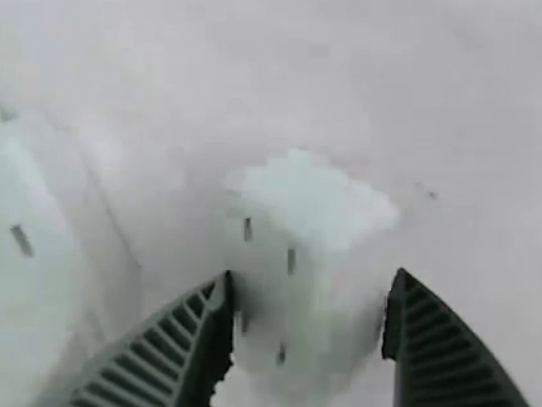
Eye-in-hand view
Estimate depth: the spot at (503, 215). (Unit: mm) Tell me briefly. -> 129 mm from the camera.
The spot at (180, 273) is how far from the camera in mm? Tell me briefly. -> Depth: 133 mm.
Nearer to camera: the spot at (487, 403), or the spot at (485, 135)? Tell me briefly. -> The spot at (487, 403) is closer to the camera.
What depth does the camera see the spot at (142, 259) at in mm? Tell me briefly. -> About 131 mm from the camera.
Would the spot at (60, 264) be more than 200 mm from the camera in this shot? -> no
depth from camera for the spot at (475, 287)
(Unit: mm) Tell me briefly. -> Maybe 139 mm.
